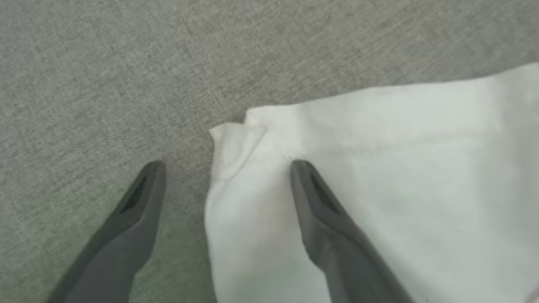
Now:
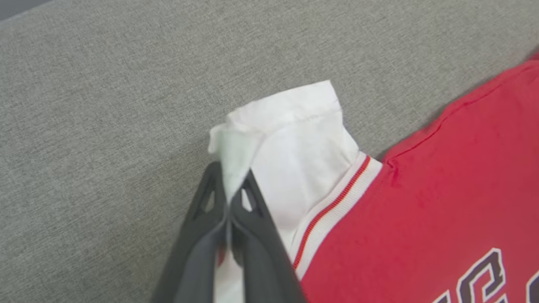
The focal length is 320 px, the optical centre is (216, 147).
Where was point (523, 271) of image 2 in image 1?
out of view
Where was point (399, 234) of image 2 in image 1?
out of view
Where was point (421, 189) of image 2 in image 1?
out of view
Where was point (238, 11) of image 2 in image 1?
out of view
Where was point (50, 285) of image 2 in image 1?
out of view
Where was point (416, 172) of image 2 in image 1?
out of view
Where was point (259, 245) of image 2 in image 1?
on the gripper
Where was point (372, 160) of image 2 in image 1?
out of view
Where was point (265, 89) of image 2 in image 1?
[445, 51]
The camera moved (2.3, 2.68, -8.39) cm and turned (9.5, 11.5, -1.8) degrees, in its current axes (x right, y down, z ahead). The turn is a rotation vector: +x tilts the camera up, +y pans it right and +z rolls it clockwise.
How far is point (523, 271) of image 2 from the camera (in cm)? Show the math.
Same point in image 1: out of view, so can't triangulate
Depth ≈ 19.9 cm
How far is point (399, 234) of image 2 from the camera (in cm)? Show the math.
Same point in image 1: out of view, so can't triangulate
Depth ≈ 19.0 cm
